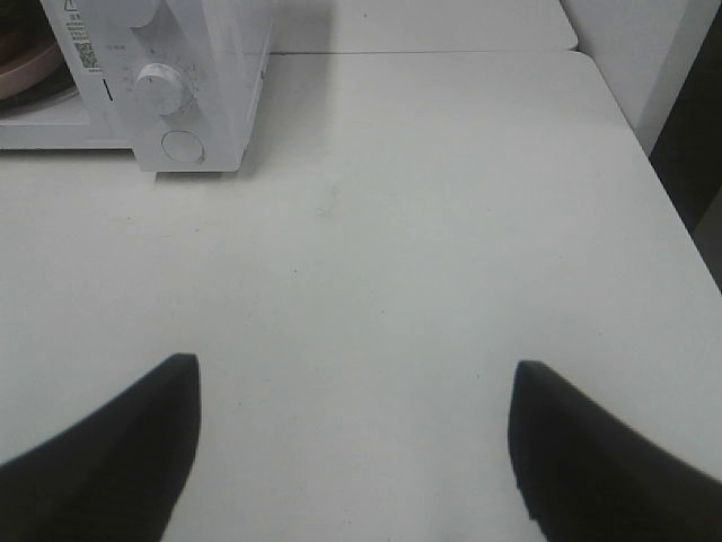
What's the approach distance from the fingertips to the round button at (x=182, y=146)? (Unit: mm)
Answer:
~395 mm
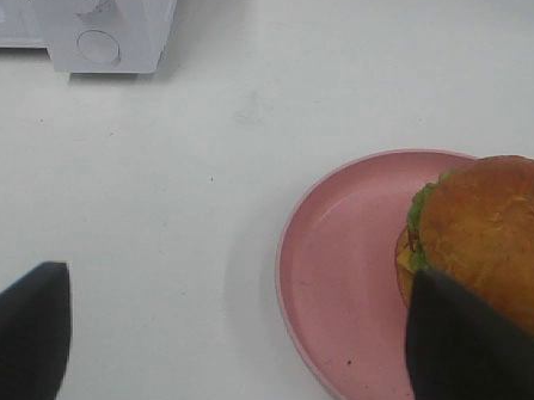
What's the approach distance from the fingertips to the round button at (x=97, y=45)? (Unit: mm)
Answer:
~402 mm
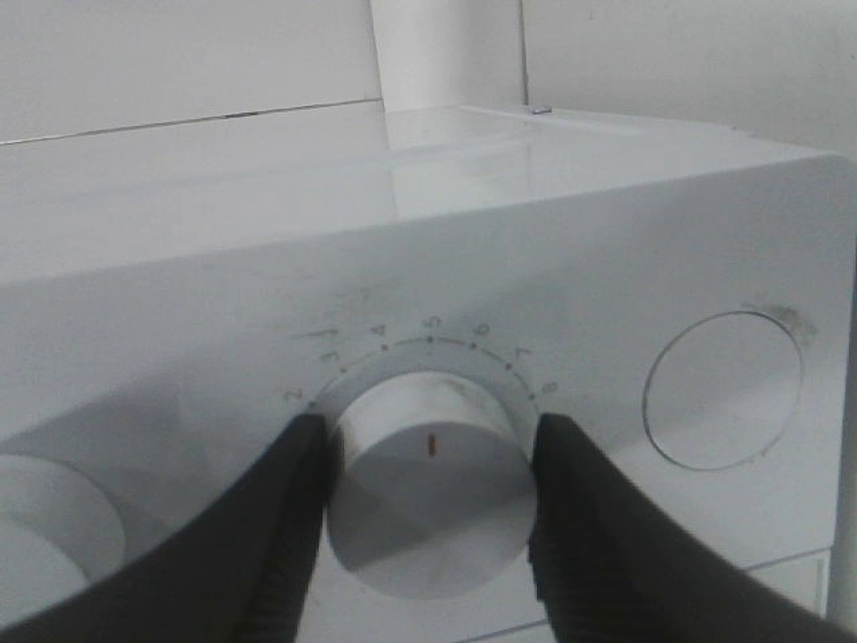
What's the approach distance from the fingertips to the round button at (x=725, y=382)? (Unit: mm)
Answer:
~10 mm
